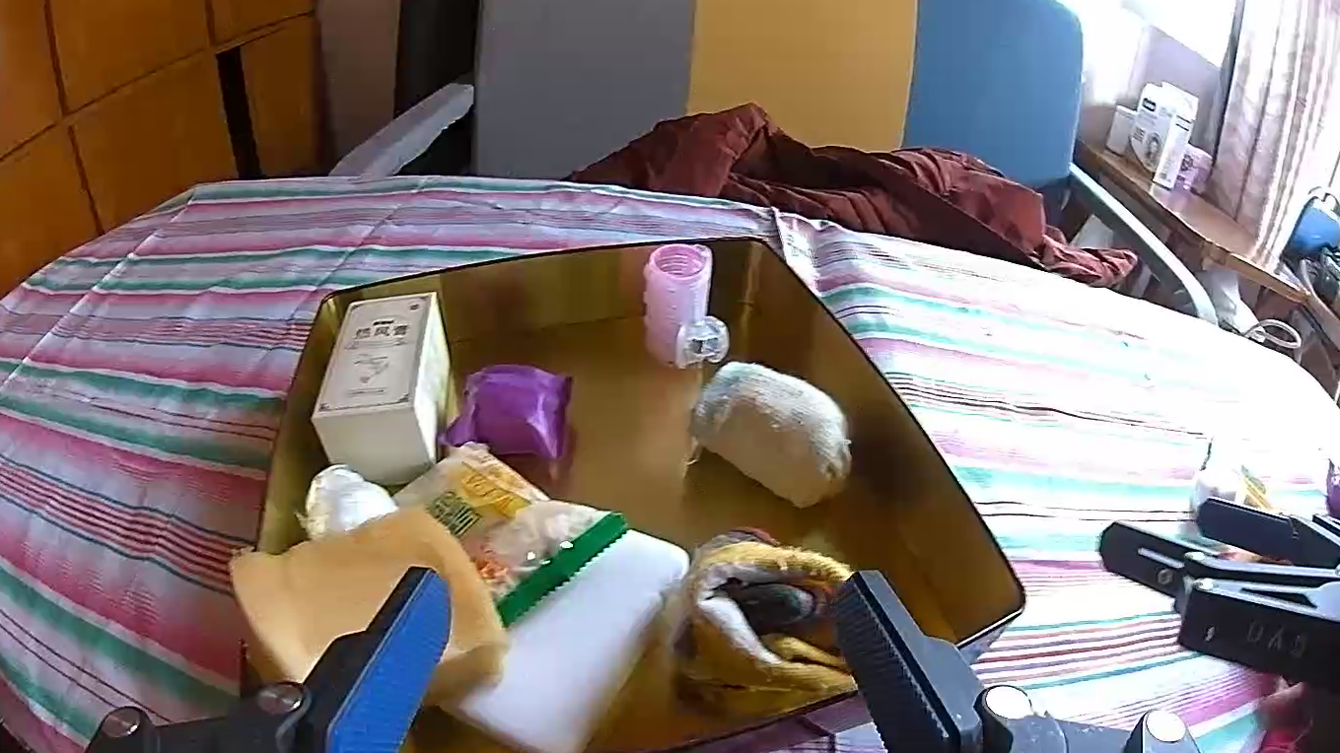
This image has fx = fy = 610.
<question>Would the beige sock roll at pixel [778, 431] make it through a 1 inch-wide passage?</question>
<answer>No.</answer>
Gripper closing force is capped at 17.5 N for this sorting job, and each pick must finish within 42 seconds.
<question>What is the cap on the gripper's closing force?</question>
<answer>The gripper's closing force is capped at 17.5 N.</answer>
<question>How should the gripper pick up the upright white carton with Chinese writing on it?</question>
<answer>Grip its sides gently, without crushing it</answer>
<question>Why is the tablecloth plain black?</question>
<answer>It isn't plain black; it has stripes in pink, white, green and other colours.</answer>
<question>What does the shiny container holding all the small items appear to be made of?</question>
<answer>Gold-coloured metal</answer>
